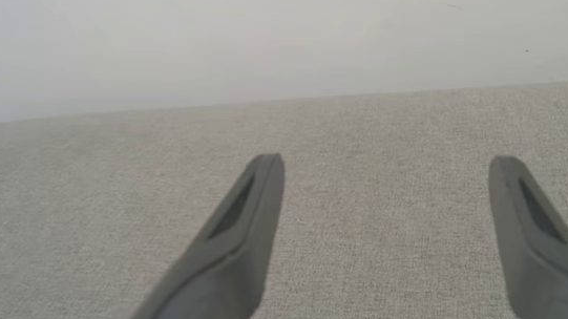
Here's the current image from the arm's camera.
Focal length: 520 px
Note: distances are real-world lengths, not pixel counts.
**Question:** How far are the spot at (404, 17) and the spot at (20, 1) from each other?
**Answer:** About 49.3 cm

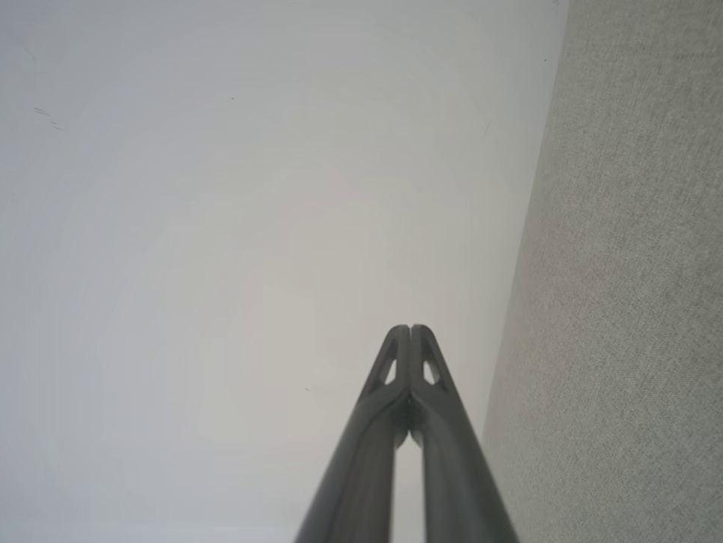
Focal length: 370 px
**Question:** How far are the spot at (232, 122) and the spot at (592, 416) from each other?
**Answer:** About 46.8 cm

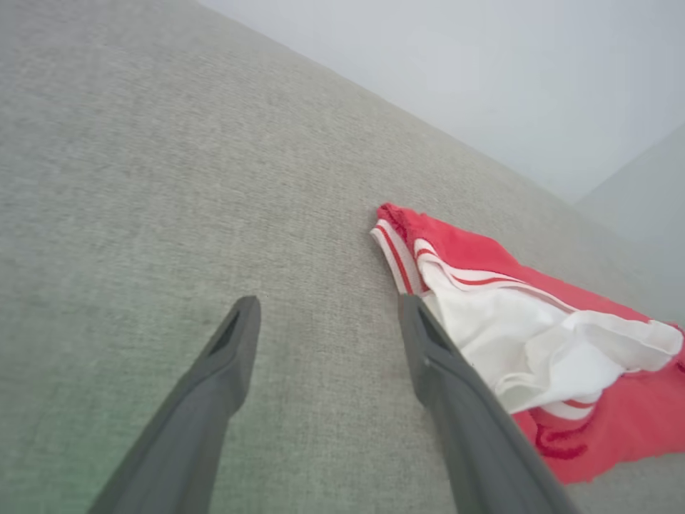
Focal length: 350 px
**Question:** How far are the spot at (326, 39) and the spot at (41, 254) from each other?
**Answer:** About 47.4 cm

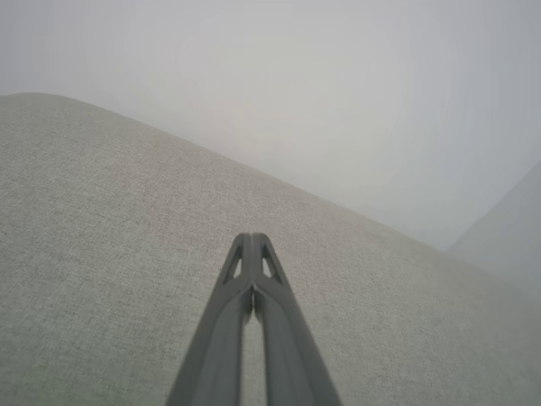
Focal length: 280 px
**Question:** How far are the spot at (65, 243) and the spot at (528, 170) from each other?
**Answer:** About 94.0 cm

